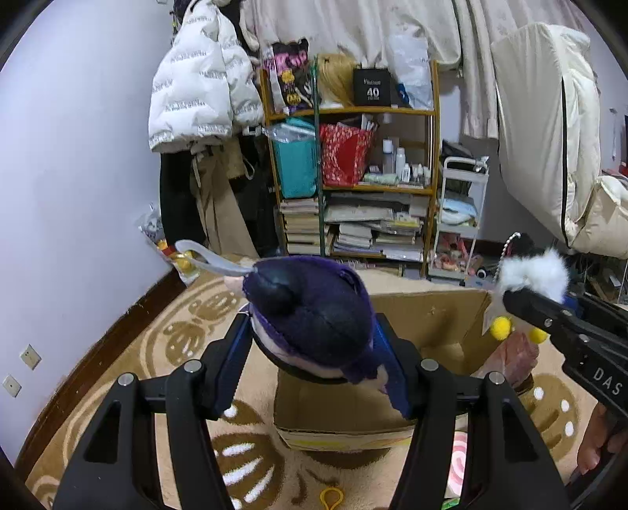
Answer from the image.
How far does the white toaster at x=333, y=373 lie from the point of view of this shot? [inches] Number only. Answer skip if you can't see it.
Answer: skip
